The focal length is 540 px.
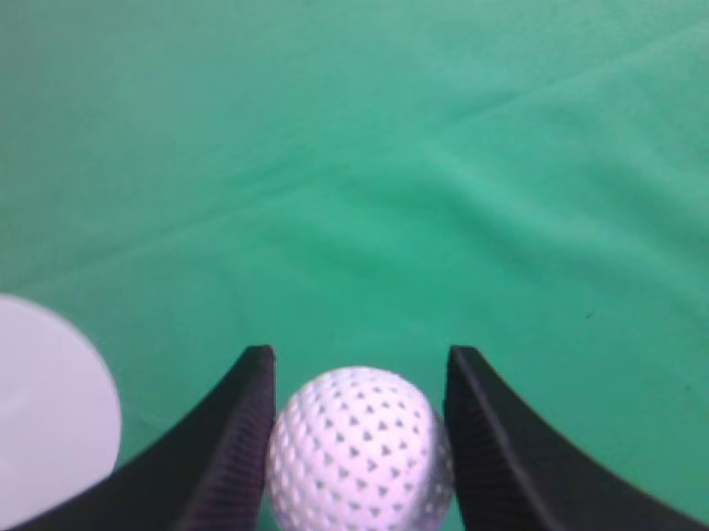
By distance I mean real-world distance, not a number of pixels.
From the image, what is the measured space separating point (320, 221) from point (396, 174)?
37 millimetres

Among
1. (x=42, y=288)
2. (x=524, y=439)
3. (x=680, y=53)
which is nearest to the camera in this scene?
(x=524, y=439)

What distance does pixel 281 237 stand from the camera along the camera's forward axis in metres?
0.228

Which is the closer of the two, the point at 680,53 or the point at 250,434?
the point at 250,434

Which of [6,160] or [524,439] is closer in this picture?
[524,439]

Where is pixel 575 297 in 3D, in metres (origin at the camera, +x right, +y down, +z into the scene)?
(0.089, 0.020, 0.222)

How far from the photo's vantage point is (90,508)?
0.206 feet

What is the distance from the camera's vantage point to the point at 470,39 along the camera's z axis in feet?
0.711

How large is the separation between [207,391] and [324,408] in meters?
0.143

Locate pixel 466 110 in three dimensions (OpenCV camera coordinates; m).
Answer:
(0.045, -0.055, 0.219)

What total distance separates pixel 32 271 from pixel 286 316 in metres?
0.110

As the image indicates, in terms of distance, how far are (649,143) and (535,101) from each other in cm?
4.7

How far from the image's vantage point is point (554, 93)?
0.709 feet

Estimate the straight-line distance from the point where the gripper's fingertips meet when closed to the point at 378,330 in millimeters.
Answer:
108

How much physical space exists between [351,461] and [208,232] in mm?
148

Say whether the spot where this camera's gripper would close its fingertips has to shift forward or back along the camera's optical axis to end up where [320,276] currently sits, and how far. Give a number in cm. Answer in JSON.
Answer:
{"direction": "forward", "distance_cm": 10.8}

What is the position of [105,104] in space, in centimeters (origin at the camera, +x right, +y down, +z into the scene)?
(-10.3, -5.9, 22.8)

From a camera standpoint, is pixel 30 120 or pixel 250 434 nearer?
pixel 250 434

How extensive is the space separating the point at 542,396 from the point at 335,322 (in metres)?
0.091

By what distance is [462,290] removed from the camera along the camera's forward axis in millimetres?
225

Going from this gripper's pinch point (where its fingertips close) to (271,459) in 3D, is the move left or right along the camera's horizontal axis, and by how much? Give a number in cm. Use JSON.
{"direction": "left", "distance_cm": 1.8}

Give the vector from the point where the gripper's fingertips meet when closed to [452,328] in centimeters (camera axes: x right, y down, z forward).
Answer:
(3.8, 0.2, 10.6)

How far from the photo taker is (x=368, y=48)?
0.219 meters

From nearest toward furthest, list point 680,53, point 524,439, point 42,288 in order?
1. point 524,439
2. point 680,53
3. point 42,288

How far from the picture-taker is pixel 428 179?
222 mm

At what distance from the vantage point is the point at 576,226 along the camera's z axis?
22.0 centimetres

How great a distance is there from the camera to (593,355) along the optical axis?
224mm
